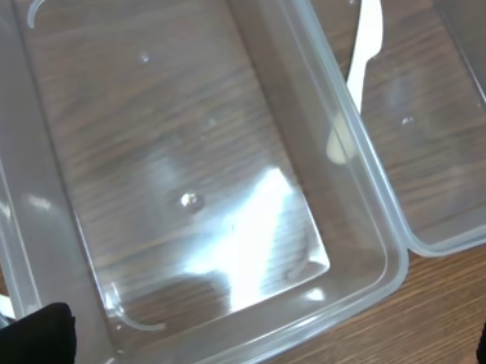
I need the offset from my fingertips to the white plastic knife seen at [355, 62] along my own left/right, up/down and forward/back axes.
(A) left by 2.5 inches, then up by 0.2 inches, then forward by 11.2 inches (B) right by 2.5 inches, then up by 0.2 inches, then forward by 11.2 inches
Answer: (B)
